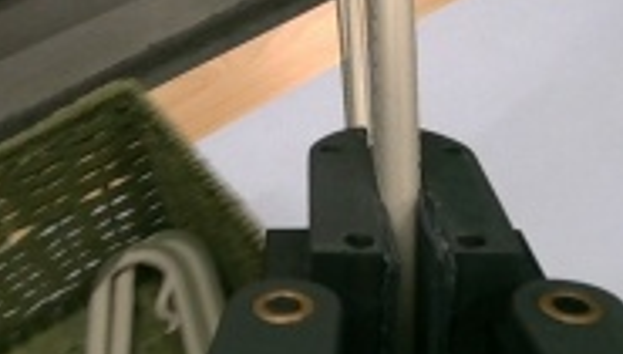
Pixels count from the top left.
Could you estimate how far the surface at (479, 244) is from the camera? Reply in plain English.

About 3.2 in.

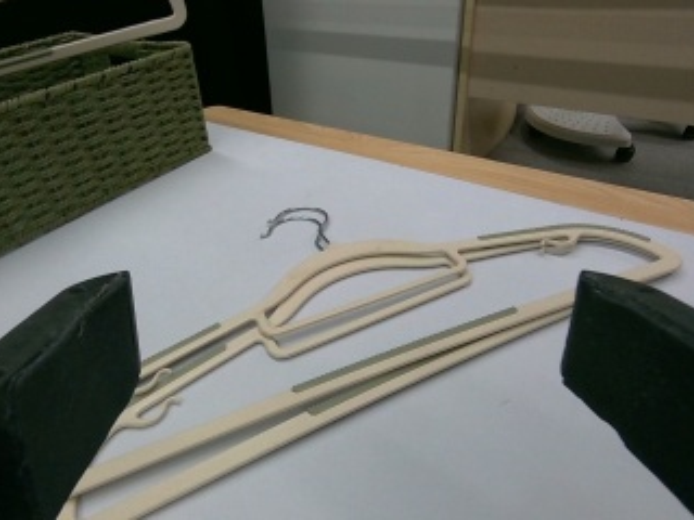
Could you estimate how far the surface at (103, 198) is from the camera? Reply in plain English.

About 18.0 in.

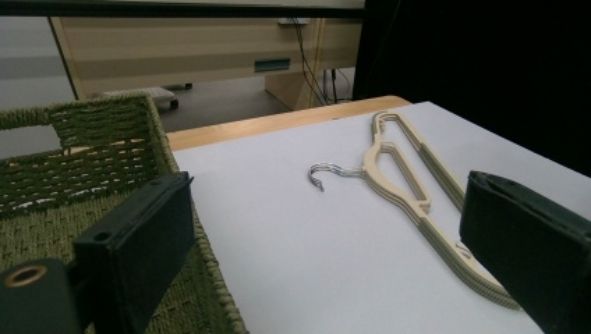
Could you estimate how far the surface at (206, 171) is from the camera? Reply in plain English.

About 16.3 in.

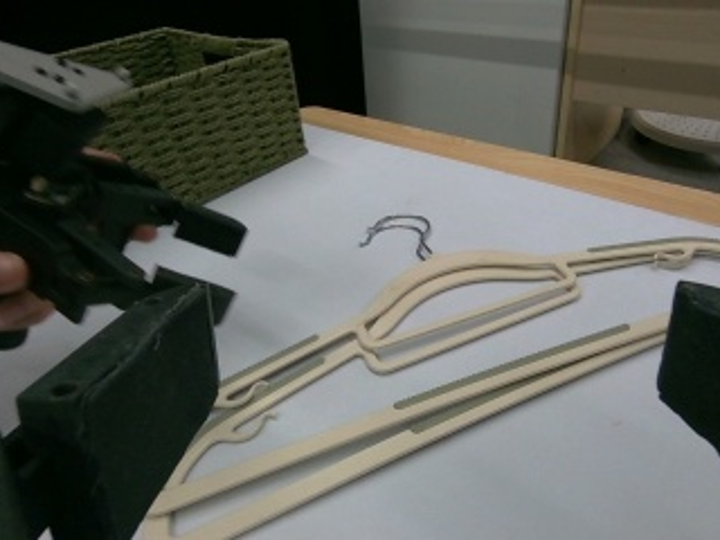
Could you estimate how far the surface at (446, 158) is from the camera? Reply in plain English.

About 20.2 in.

